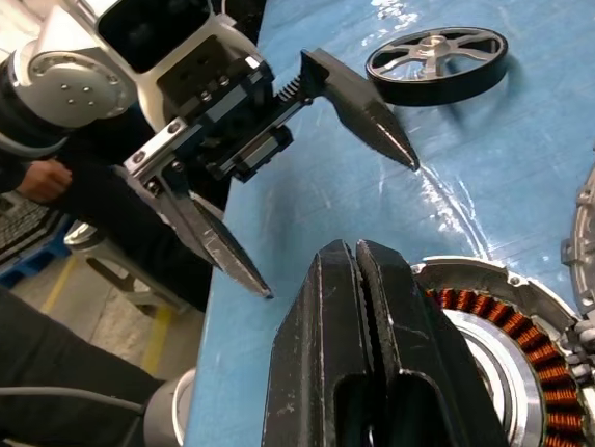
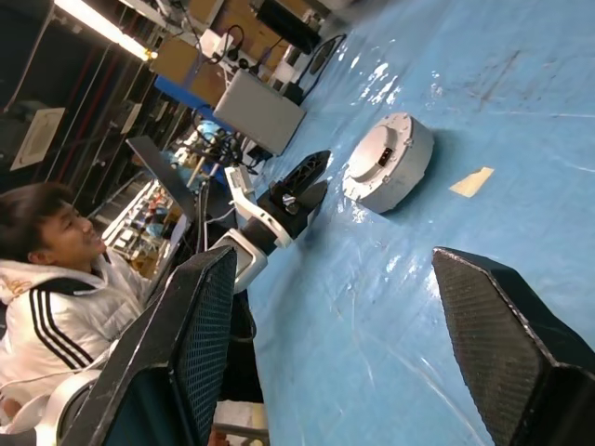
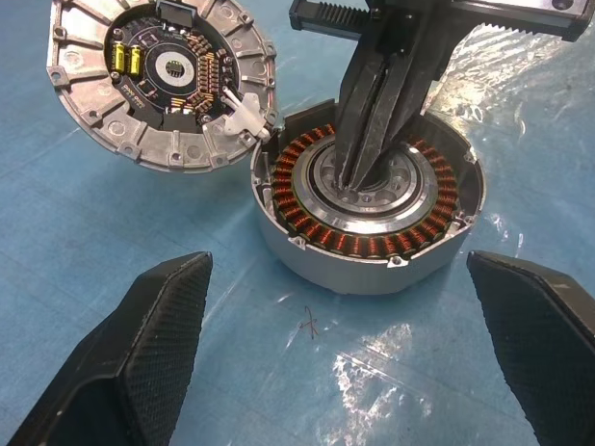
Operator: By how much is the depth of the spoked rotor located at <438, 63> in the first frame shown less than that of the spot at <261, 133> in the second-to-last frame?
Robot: 55.9 cm
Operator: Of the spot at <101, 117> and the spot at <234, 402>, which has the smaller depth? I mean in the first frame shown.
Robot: The spot at <234, 402>
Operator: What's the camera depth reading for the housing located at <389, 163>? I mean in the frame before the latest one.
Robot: 28.6 cm
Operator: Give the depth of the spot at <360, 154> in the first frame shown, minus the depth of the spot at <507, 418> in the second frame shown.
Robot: 19.3 cm
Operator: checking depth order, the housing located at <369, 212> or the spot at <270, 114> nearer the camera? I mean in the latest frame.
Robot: The housing located at <369, 212>
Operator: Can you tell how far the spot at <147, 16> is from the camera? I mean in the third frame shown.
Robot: 15.8 cm
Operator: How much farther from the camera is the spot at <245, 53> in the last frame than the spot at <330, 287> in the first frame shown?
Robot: 9.9 cm
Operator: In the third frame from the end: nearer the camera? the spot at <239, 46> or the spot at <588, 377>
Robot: The spot at <588, 377>
